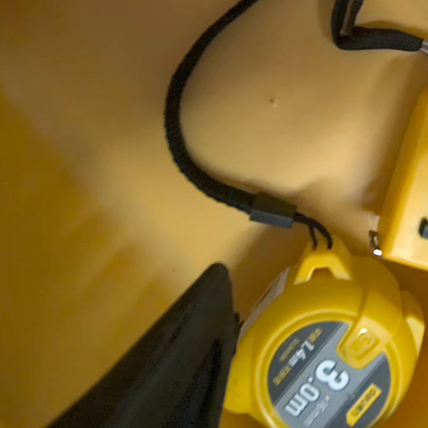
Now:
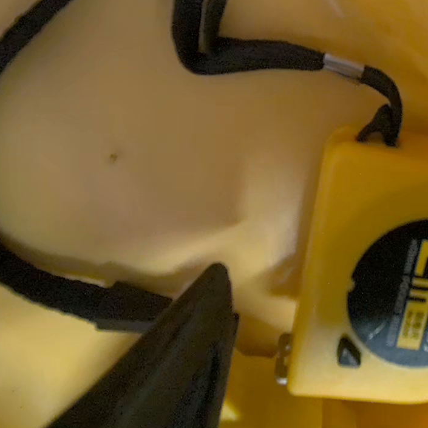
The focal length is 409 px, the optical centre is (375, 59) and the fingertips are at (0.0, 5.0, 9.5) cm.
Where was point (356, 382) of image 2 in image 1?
out of view
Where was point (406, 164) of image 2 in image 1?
out of view
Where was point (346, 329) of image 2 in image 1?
[426, 214]
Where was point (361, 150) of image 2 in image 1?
out of view
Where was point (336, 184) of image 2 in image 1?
out of view
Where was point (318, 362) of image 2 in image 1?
[406, 233]
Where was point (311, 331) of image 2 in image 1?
[403, 213]
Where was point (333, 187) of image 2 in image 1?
out of view
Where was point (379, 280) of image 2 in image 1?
out of view
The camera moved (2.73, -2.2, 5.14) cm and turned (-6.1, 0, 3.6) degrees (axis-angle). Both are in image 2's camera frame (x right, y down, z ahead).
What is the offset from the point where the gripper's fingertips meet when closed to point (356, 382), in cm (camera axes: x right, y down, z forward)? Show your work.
Match in image 1: out of view, so can't triangulate
Depth ≈ 8.9 cm
Right of the camera ≈ -0.4 cm
Down from the camera ≈ 6.6 cm
Offset = (right, down, depth) - fingertips = (-0.4, 6.6, 8.9) - (0.0, 5.0, 9.5) = (-0.4, 1.6, -0.6) cm
Between the fingers? maybe
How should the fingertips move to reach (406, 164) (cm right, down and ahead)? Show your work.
Match in image 1: out of view, so can't triangulate
Depth ≈ 8.7 cm
Right of the camera = (x - centre x) * depth / focal length = (406 - 375) * 8.7 / 409 = 0.7 cm
Down from the camera = (y - centre y) * depth / focal length = (164 - 59) * 8.7 / 409 = 2.2 cm
Offset = (right, down, depth) - fingertips = (0.7, 2.2, 8.7) - (0.0, 5.0, 9.5) = (0.7, -2.8, -0.8) cm
Between the fingers? no
